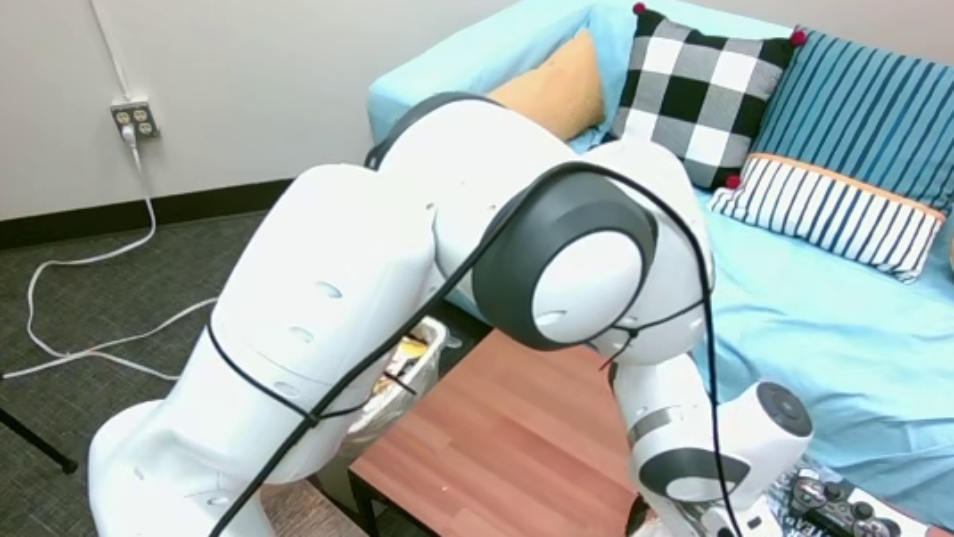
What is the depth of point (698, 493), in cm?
70.1
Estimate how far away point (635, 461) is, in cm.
71.6
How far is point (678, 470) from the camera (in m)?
0.678
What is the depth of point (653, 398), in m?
0.719
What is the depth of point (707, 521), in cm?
77.9
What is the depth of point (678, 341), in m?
0.520
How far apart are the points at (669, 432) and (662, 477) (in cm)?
4.5
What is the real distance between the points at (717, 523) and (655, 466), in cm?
14.4
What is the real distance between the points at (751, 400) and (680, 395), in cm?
6.7
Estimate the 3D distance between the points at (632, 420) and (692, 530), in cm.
20.1
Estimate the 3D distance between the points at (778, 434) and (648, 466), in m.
0.126
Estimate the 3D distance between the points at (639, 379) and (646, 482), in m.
0.109
